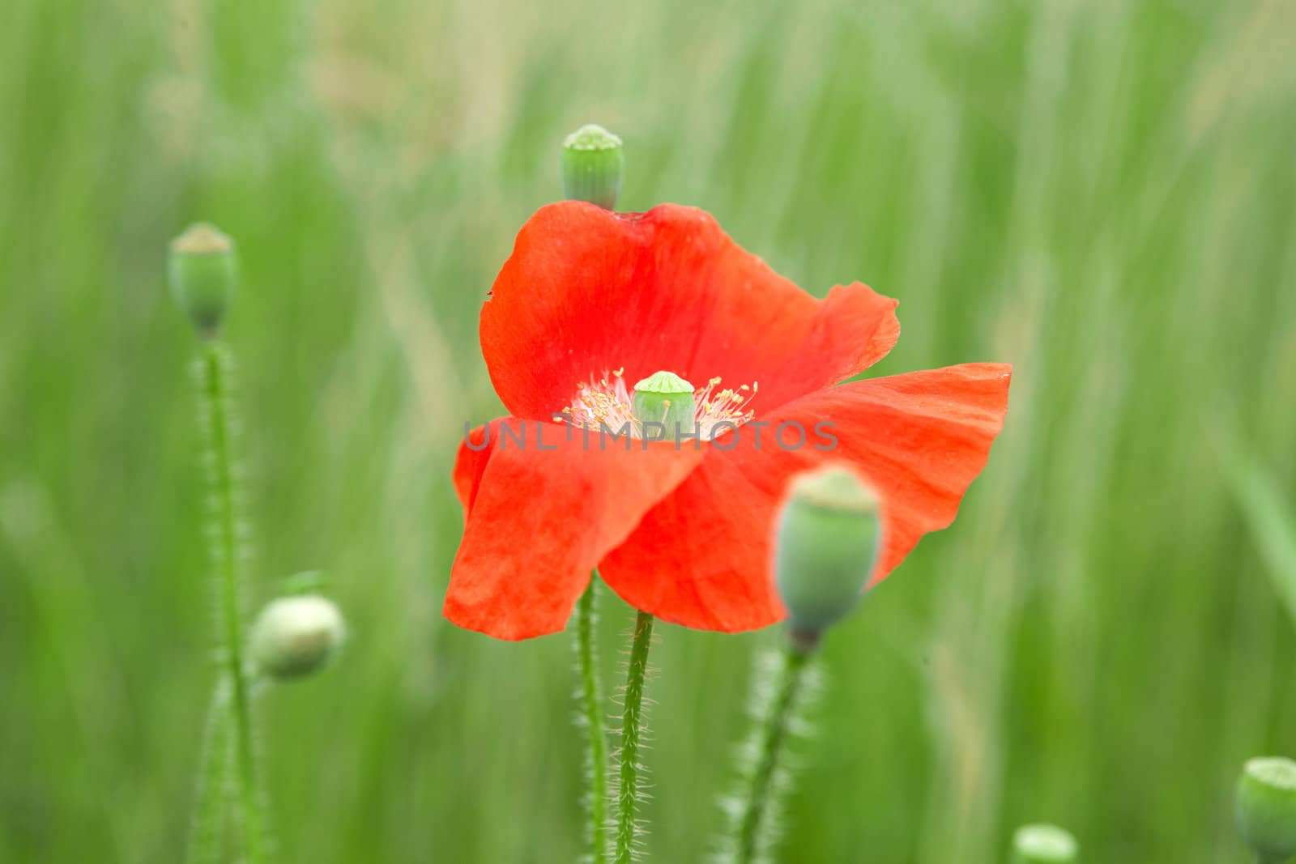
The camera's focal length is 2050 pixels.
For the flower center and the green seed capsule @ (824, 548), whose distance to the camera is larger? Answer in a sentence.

Of the flower center and the green seed capsule @ (824, 548), the one sitting further away is the flower center.

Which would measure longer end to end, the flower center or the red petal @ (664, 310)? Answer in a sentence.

Of the flower center and the red petal @ (664, 310), the bigger one in real life is the red petal.

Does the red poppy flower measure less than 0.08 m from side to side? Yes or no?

yes

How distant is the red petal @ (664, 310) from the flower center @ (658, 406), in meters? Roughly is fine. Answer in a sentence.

A string stretched from the flower center @ (658, 406) to the red petal @ (664, 310) would measure 0.02 m.

